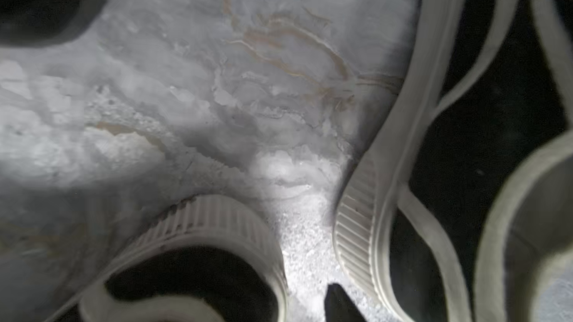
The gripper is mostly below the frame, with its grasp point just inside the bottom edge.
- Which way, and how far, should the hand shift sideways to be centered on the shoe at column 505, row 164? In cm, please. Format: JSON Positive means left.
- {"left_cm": -7.7}
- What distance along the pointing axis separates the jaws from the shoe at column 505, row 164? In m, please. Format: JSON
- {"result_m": 0.013}
